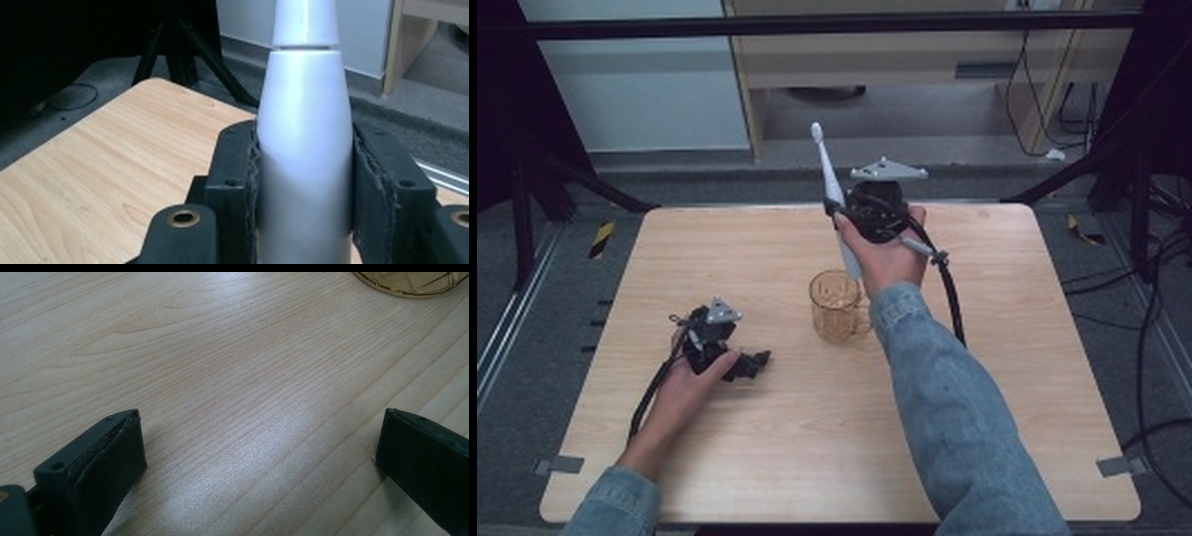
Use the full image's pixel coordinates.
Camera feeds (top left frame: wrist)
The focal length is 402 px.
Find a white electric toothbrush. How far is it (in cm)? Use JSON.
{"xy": [303, 185], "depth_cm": 8.7}
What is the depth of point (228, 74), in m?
1.425
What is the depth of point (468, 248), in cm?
6.1
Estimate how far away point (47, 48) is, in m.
1.364
